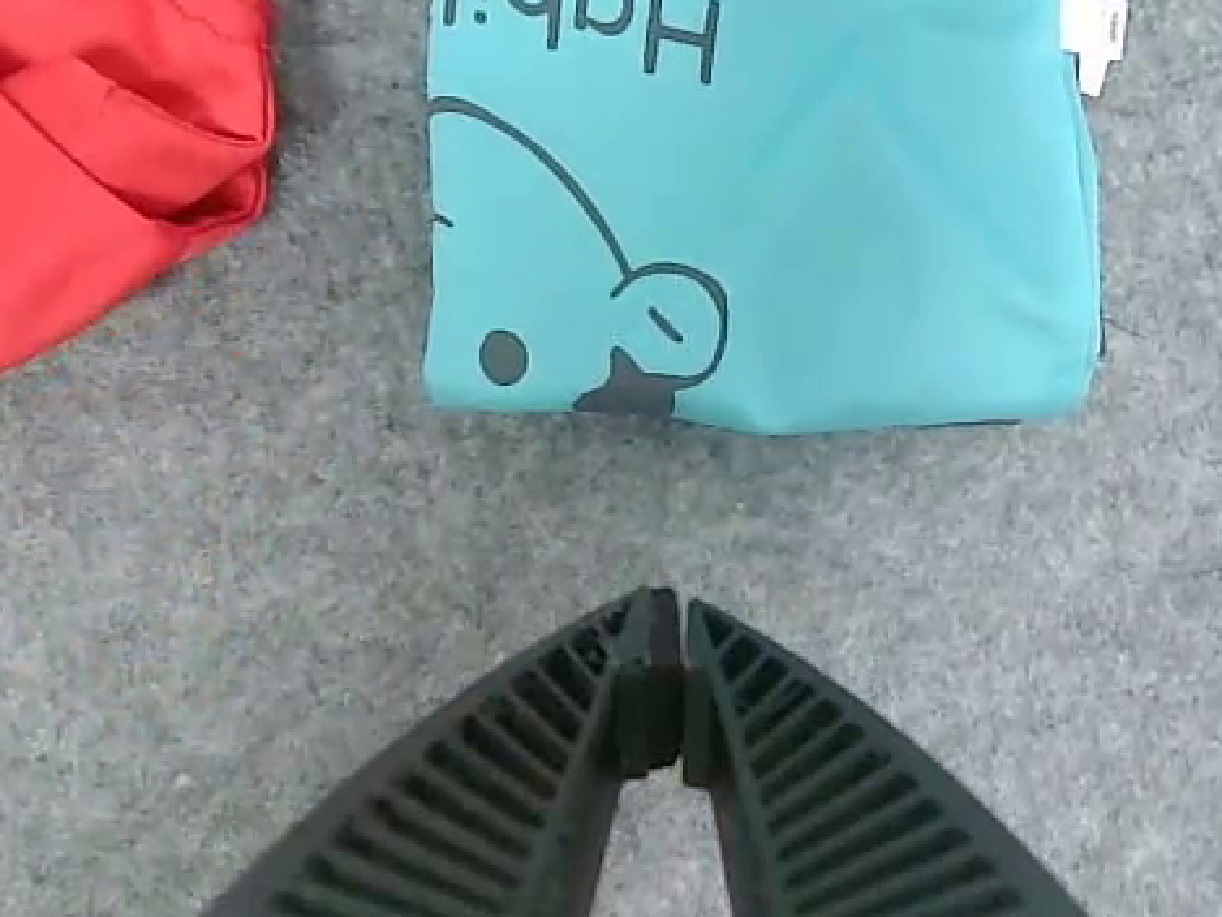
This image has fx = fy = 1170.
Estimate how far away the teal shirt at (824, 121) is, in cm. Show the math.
Physical span ≈ 13.9 cm
Edge pixels: (431, 121), (1085, 121)
Span in pixels = 1085 - 431 = 654 px
Depth = focal length * physical span / span in pixels = 1170 * 13.9 / 654 = 24.9 cm
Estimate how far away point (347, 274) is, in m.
0.268
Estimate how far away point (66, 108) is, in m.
0.227
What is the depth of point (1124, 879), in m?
0.309
